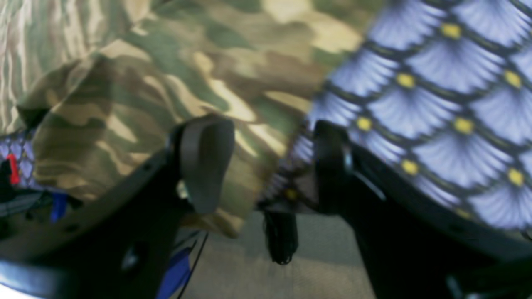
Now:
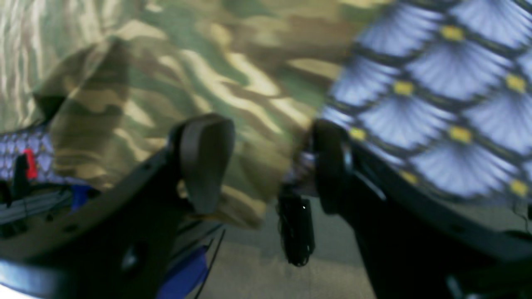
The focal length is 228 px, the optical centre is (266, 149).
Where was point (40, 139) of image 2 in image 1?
[22, 146]
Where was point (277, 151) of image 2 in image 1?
[252, 172]
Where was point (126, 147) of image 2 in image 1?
[108, 159]
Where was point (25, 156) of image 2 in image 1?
[8, 161]
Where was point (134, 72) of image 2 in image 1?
[118, 89]
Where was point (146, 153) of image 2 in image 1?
[128, 167]
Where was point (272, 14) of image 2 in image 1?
[250, 47]
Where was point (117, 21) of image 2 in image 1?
[102, 38]
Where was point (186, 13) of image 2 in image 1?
[170, 38]
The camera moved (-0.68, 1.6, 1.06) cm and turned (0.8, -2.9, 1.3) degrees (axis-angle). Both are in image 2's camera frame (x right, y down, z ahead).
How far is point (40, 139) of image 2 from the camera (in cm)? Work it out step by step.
In image 1: (22, 146)
Lens distortion: small
With the camera's turn undone = (22, 146) rotated by (-0.8, 2.9, -1.3) degrees = (46, 154)
Parallax in y = 154 − 139 = 15 px
Pixels from centre = 154 − 149 = 5 px
Depth = (focal length × move down − pixels from centre × move ahead) / parallax = (228 × 1.6 − 5 × 1.06) / 15 = (364.8 − 5.3) / 15 = 359.5 / 15 = 24.0 cm
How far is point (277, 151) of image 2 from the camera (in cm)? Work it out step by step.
In image 1: (252, 172)
Lens distortion: small
With the camera's turn undone = (252, 172) rotated by (-0.8, 2.9, -1.3) degrees = (264, 175)
Parallax in y = 175 − 151 = 24 px
Pixels from centre = 175 − 149 = 26 px
Depth = (focal length × move down − pixels from centre × move ahead) / parallax = (228 × 1.6 − 26 × 1.06) / 24 = (364.8 − 27.56) / 24 = 337.24 / 24 = 14.1 cm
